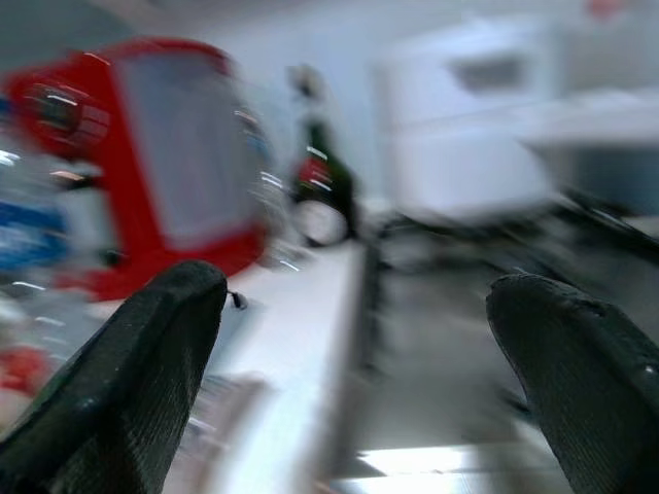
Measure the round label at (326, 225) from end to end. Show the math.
Actual size: about 7.2 cm
Opposite edges: (296, 210), (345, 235)
Size in pixels = sqrt((345 - 296)^2 + (235 - 210)^2) = 55 px
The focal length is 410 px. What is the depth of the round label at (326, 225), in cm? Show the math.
Depth = focal length * actual size / size in pixels = 410 * 7.2 / 55 = 53.7 cm
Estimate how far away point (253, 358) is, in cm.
30.9
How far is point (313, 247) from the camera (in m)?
0.555
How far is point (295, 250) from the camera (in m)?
0.554
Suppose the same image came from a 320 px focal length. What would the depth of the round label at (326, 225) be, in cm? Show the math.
Depth = focal length * actual size / size in pixels = 320 * 7.2 / 55 = 41.9 cm
